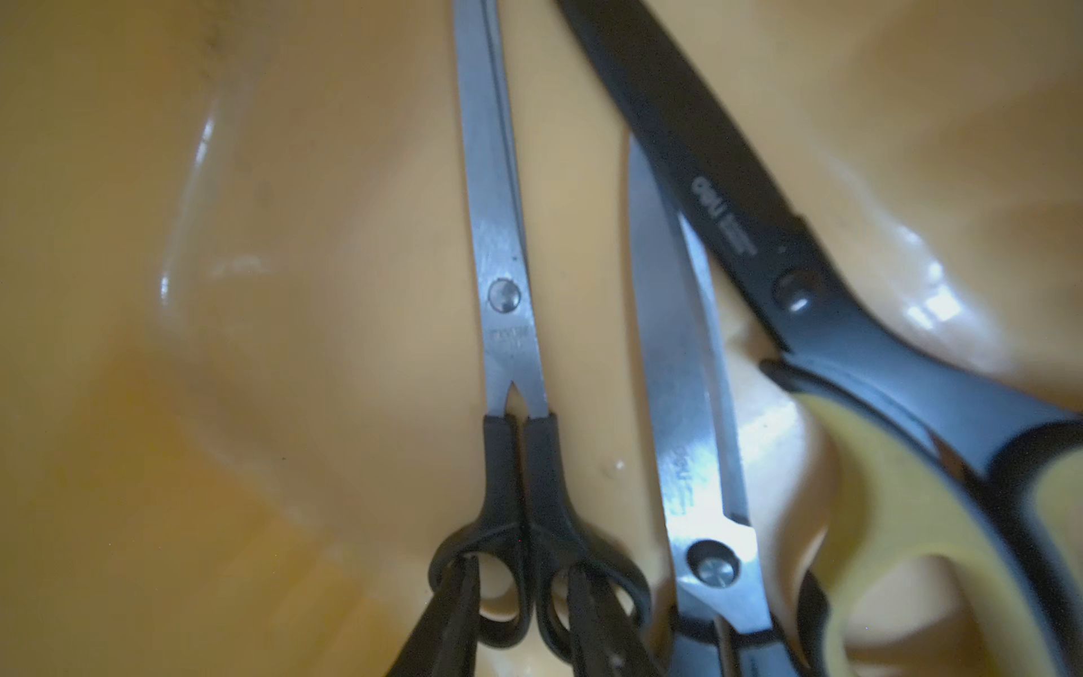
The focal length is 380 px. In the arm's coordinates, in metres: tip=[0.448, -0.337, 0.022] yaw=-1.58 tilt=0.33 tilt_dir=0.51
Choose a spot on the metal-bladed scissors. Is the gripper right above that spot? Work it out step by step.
Metal-bladed scissors: pixel (900, 407)
Spot straight below the gripper: (532, 560)
Offset right in the image ≈ 0.068 m
Offset up in the image ≈ 0.044 m
Image right, in the arm's axes = (cos(yaw), sin(yaw)) = (cos(-1.58), sin(-1.58)) = (-0.009, -1.000)
Image up, in the arm's axes = (-sin(yaw), cos(yaw)) = (1.000, -0.009)
Move = offset right · image right + offset up · image up = 0.068 · (-0.009, -1.000) + 0.044 · (1.000, -0.009) = (0.043, -0.068) m
Target = tip + move = (0.448, -0.337) + (0.043, -0.068) = (0.491, -0.405) m
Distance to move = √(0.043² + (-0.068)²) = 0.080 m
Lined up (within 0.02 m)? 0.080 ≥ 0.02, so no
